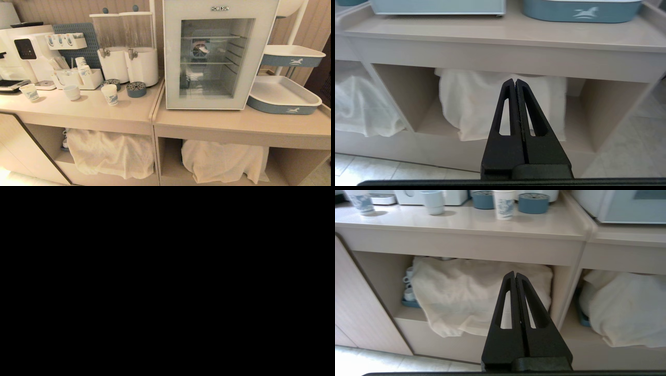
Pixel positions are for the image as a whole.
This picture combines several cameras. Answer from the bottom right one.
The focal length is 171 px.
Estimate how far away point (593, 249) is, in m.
0.498
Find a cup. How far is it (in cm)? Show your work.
Pixel: (504, 204)
Edge pixels: (494, 204), (514, 204)
Size in the image = 514 − 494 = 20 px
Physical size ≈ 6.5 cm
Depth = focal length × physical size ÷ size in the image = 171 × 6.5 ÷ 20 = 55.6 cm
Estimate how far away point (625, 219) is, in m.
0.513
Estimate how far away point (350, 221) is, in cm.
57.3
